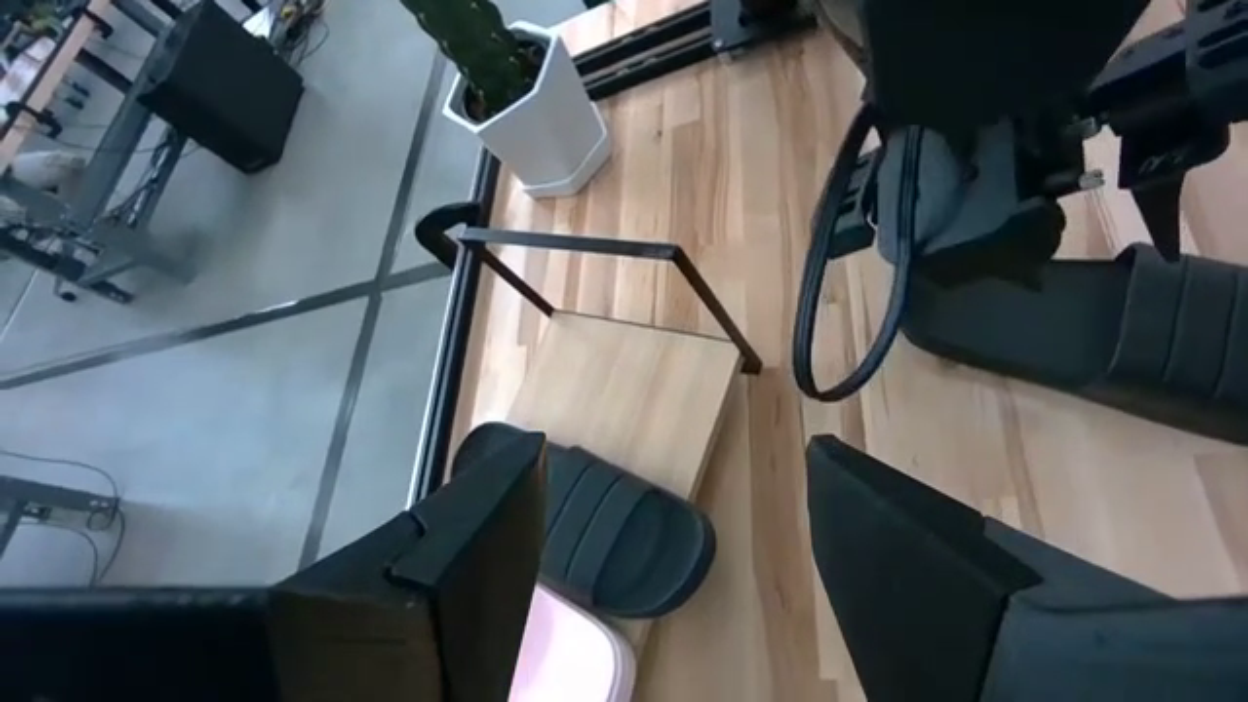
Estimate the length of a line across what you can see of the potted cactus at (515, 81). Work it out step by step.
Real size ≈ 13.8 cm
Edges: (450, 116), (567, 55)
Size in pixels = sqrt((567 - 450)^2 + (116 - 55)^2) = 132 px
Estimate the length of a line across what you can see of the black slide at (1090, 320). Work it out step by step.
Real size ≈ 9.2 cm
Edges: (1072, 393), (1105, 261)
Size in pixels = sqrt((1105 - 1072)^2 + (393 - 261)^2) = 136 px
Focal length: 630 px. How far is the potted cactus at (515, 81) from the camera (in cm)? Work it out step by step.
Distance = focal length * real size / size in pixels = 630 * 13.8 / 132 = 65.9 cm
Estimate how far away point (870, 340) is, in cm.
50.2
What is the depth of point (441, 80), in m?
2.84
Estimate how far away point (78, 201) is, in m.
2.88
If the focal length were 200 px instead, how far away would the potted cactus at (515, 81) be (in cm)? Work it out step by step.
Distance = focal length * real size / size in pixels = 200 * 13.8 / 132 = 20.9 cm
